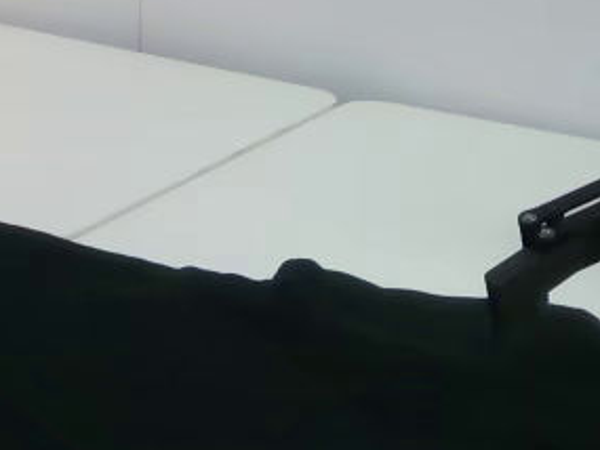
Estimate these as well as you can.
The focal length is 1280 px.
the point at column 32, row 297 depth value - 521 millimetres
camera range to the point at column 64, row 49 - 915 millimetres
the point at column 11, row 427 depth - 422 millimetres
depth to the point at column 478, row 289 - 578 millimetres
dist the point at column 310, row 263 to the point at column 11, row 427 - 191 millimetres
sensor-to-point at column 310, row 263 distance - 576 millimetres
